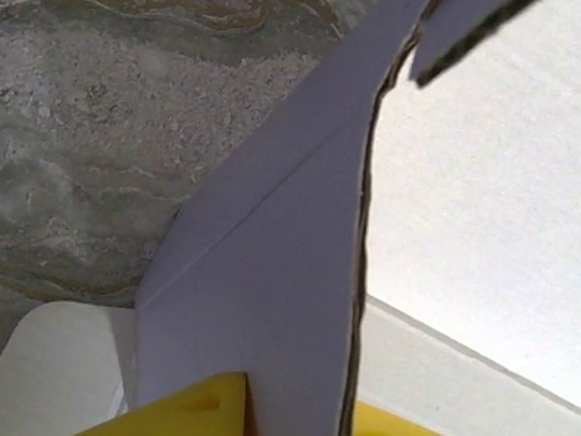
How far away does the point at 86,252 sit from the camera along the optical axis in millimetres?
176

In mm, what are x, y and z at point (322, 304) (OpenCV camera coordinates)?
(4, 10, 68)

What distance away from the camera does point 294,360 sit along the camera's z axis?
0.072 meters

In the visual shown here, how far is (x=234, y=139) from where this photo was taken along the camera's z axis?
0.721 feet

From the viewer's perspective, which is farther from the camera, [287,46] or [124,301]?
[287,46]

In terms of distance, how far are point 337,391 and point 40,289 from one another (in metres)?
0.130

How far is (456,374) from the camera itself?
215mm

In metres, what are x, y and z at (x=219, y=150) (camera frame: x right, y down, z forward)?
(-0.027, -0.025, 0.215)

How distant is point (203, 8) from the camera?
0.234 m

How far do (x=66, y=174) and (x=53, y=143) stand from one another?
1.1cm

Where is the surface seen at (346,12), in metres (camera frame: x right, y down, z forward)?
(0.027, -0.100, 0.280)

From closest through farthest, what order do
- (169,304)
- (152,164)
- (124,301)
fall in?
(169,304)
(124,301)
(152,164)

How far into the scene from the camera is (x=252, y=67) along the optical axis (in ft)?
0.777

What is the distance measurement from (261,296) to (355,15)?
0.228 metres

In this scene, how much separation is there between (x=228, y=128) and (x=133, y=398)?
10.4 cm

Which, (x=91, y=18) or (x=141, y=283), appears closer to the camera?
(x=141, y=283)

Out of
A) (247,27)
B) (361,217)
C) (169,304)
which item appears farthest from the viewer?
(247,27)

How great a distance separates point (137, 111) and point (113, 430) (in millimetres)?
150

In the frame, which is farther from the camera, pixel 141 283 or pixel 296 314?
pixel 141 283

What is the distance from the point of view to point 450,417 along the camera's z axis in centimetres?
21.1

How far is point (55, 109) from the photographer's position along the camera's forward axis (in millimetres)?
186

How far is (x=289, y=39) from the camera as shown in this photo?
253 mm
